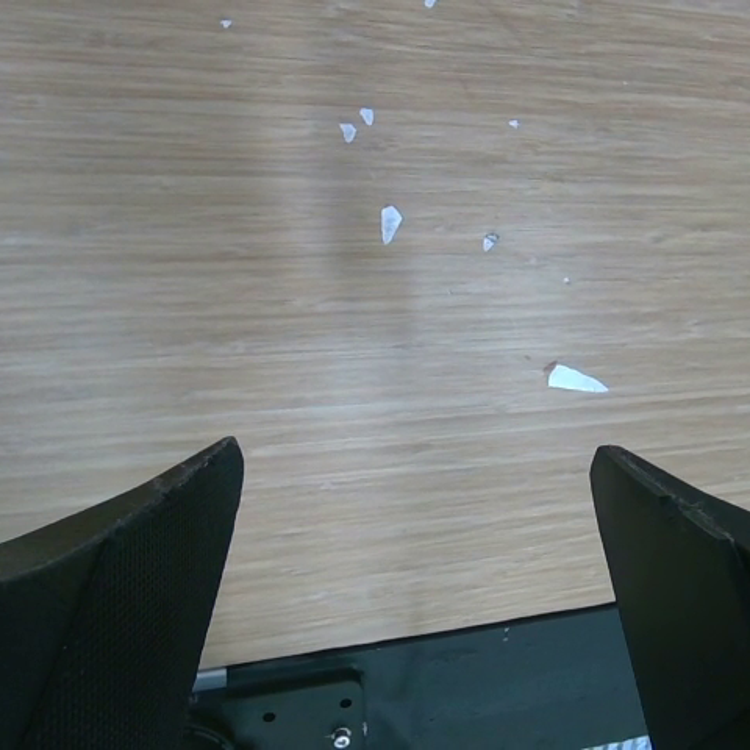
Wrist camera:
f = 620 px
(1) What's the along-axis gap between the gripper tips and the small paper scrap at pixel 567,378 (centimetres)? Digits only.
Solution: 12.0
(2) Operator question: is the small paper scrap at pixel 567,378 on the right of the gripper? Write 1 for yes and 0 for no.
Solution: 1
